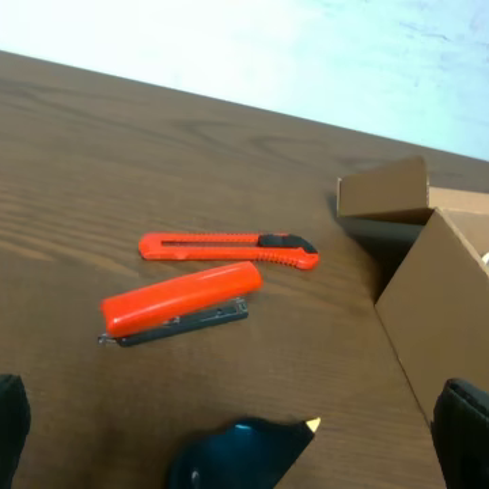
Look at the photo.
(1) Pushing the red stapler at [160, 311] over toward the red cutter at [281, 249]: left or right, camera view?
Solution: right
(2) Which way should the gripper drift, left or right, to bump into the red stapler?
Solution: left
